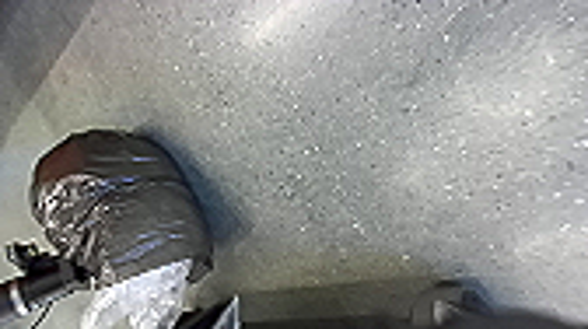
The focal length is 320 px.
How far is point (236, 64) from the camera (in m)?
0.444
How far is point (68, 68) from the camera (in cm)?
64.2
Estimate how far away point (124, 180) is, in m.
0.496
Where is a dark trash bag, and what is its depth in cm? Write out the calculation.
Pixel: (117, 211)
Edges: (115, 133), (126, 279)
Apparent span = sqrt((126 - 115)^2 + (279 - 133)^2) = 146 px
True span ≈ 23.5 cm
Depth = focal length * true span / apparent span = 320 * 23.5 / 146 = 51.5 cm
